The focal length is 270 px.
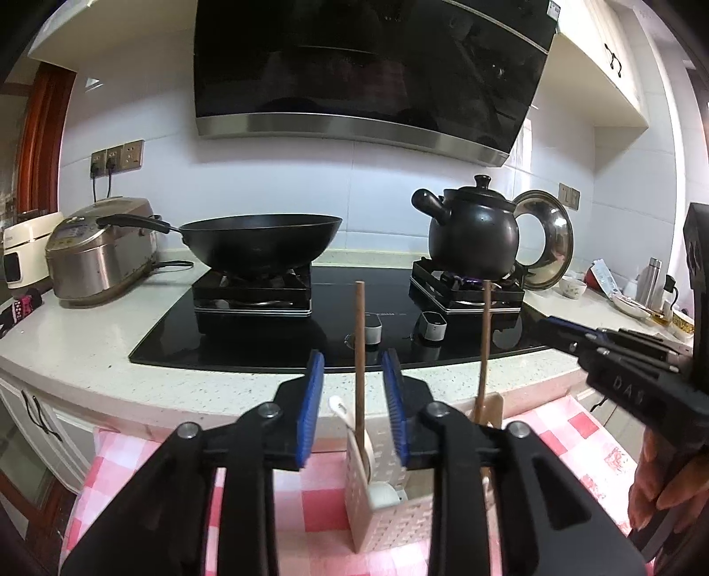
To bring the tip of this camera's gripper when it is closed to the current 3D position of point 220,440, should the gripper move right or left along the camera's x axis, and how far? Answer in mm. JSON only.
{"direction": "left", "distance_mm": 42}

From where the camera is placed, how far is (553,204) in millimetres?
608

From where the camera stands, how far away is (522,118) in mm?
573

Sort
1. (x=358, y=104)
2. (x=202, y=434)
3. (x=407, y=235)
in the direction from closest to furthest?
1. (x=202, y=434)
2. (x=358, y=104)
3. (x=407, y=235)

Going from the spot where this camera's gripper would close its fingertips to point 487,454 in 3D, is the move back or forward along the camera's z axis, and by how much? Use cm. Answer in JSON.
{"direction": "back", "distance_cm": 6.4}

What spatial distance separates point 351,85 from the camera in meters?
0.518

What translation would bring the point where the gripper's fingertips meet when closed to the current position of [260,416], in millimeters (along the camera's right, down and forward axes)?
(-30, 6, -52)

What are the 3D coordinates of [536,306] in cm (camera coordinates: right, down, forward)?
(48.5, 3.8, 60.7)

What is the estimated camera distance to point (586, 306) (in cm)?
63.7

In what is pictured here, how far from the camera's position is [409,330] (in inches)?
17.35

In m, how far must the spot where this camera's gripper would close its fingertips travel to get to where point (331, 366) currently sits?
0.217

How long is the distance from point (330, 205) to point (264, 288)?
0.416m

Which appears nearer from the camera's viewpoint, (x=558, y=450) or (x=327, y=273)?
(x=558, y=450)

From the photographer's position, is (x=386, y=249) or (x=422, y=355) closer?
(x=422, y=355)

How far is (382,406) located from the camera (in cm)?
27.9

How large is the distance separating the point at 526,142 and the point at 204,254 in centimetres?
111.5

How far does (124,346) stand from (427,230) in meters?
0.852

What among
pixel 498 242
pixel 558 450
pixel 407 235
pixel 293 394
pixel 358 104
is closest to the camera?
pixel 293 394

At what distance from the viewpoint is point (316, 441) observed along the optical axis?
287mm

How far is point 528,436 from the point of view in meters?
0.064

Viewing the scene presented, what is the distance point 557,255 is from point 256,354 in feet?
2.574

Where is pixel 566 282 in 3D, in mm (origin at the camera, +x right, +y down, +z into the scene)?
(699, -31, 698)

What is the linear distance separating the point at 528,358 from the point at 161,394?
1.728 feet

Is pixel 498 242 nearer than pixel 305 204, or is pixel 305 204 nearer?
pixel 498 242

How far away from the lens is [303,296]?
1.505 feet

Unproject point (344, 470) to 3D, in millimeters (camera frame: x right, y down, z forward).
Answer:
(-10, 220, 285)

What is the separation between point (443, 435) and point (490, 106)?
81.9cm
